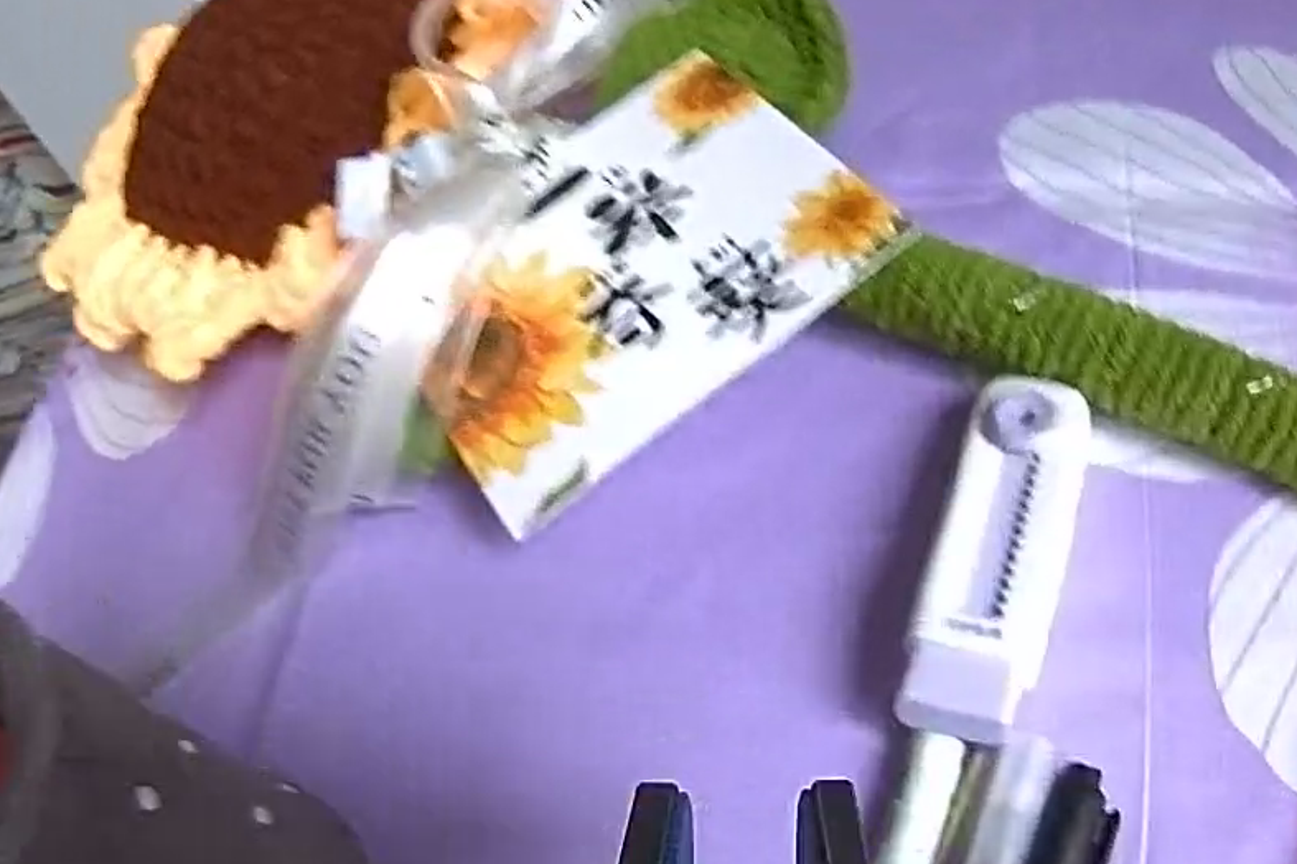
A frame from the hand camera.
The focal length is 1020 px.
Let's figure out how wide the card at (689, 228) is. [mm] 101 mm.
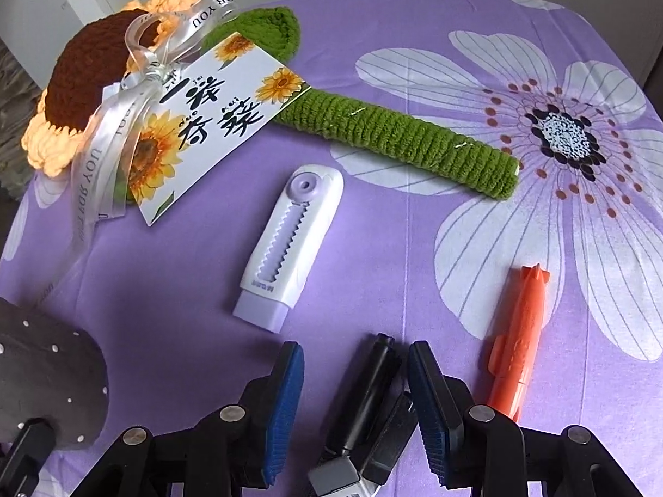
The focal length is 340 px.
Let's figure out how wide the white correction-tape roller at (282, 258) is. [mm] 25 mm.
